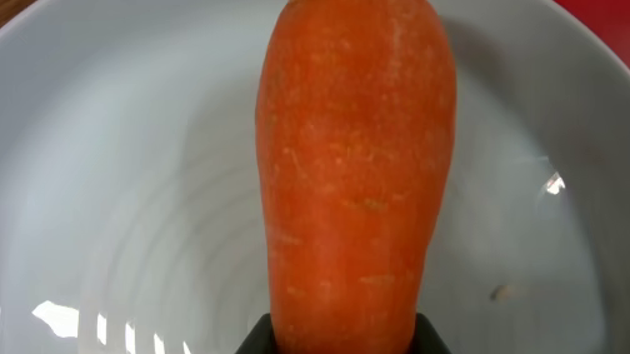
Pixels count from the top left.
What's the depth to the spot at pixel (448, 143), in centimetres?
Estimated at 7.7 centimetres.

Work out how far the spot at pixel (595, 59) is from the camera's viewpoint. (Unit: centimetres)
It's 8.5 centimetres away.

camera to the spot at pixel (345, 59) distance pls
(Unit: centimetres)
Looks like 6.8 centimetres.

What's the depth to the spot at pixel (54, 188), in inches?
It's about 4.1 inches away.

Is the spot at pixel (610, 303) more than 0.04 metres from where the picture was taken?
Yes

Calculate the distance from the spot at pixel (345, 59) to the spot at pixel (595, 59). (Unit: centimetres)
About 6.0 centimetres.

